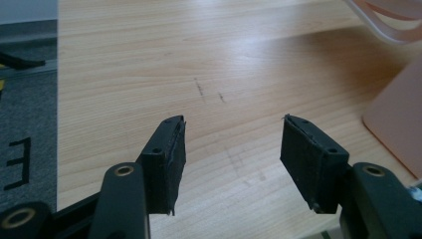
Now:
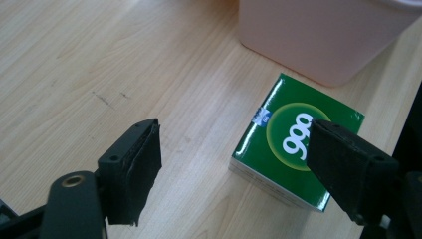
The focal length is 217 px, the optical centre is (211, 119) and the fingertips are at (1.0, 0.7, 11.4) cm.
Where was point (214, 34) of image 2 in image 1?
[335, 98]
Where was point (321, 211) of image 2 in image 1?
out of view
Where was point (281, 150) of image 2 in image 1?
out of view
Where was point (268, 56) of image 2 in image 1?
[391, 149]
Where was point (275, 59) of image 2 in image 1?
[398, 156]
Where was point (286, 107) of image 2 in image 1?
out of view
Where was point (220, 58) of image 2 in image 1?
[333, 122]
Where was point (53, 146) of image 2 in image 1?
[131, 98]
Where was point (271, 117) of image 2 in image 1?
out of view
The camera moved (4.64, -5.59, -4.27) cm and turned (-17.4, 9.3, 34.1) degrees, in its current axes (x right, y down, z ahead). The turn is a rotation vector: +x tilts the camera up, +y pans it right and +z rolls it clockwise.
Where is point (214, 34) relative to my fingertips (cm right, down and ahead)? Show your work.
In image 1: (335, 98)
Lens distortion: small
With the camera's turn undone = (335, 98) rotated by (17.4, -9.3, -34.1) degrees = (252, -27)
Shift in y = -27 - 34 = -61 px
Pixels from centre = -27 - 119 = -146 px
Depth = (focal length * move down - pixels from centre * move ahead) / shift = (217 * (-5.59) - (-146) * (-4.27)) / (-61) = (-1213.03 - 623.42) / (-61) = -1836.45 / (-61) = 30.1 cm
Right of the camera ≈ 0.5 cm
Down from the camera ≈ -11.9 cm
From the fingertips = (right, down, depth) - fingertips = (0.5, -11.9, 30.1) - (1.0, 0.7, 11.4) = (-0.5, -12.6, 18.7) cm
If I closed now, would that point be between the fingertips? no
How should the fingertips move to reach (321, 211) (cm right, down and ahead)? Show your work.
In image 1: out of view, so can't triangulate
Depth by eye ≈ 15.2 cm
Right of the camera = (x - centre x) * depth / focal length = (321 - 211) * 15.2 / 217 = 7.7 cm
Down from the camera = (y - centre y) * depth / focal length = (211 - 119) * 15.2 / 217 = 6.4 cm
From the fingertips = (right, down, depth) - fingertips = (7.7, 6.4, 15.2) - (1.0, 0.7, 11.4) = (6.7, 5.7, 3.8) cm
If I closed now, would that point be between the fingertips? no
